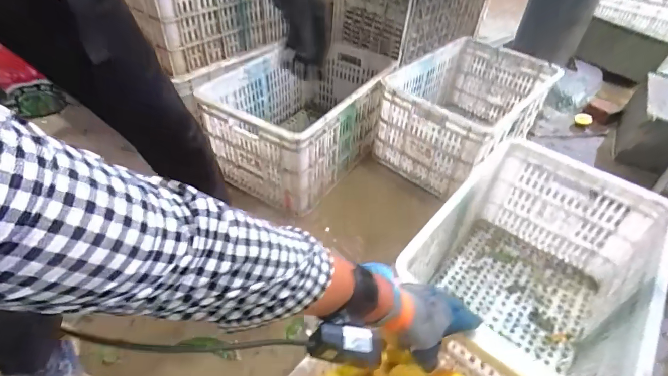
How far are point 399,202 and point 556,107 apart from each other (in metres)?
0.808

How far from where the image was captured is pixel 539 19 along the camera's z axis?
142.0 cm

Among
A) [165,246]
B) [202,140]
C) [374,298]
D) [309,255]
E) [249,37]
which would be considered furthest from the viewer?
[249,37]

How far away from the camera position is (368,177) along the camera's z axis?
114.8 centimetres

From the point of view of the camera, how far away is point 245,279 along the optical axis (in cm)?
27.3

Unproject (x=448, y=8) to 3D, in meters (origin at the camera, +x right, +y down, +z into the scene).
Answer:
(0.329, -0.517, 1.084)

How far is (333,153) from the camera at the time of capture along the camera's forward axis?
981 millimetres

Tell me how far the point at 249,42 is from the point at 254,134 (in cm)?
33.0

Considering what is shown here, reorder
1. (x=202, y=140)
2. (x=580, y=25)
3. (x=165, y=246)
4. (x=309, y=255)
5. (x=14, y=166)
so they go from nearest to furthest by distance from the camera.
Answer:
(x=14, y=166) → (x=165, y=246) → (x=309, y=255) → (x=202, y=140) → (x=580, y=25)

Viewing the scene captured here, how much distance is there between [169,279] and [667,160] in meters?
1.340

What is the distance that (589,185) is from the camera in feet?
2.536

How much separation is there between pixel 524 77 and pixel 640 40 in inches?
23.49

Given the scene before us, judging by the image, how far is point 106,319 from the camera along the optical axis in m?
0.738

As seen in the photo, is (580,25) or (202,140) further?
(580,25)

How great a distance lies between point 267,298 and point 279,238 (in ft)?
0.155

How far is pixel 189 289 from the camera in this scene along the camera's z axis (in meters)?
0.245

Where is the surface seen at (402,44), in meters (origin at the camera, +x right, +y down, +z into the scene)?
(0.183, -0.381, 1.004)

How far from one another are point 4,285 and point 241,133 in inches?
30.31

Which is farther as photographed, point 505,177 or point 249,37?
point 249,37

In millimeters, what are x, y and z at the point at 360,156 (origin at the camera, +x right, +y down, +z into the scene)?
(89, -104, 1244)

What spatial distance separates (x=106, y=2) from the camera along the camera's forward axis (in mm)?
438

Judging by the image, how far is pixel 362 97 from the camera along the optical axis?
3.136ft

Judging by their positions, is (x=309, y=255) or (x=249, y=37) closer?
(x=309, y=255)
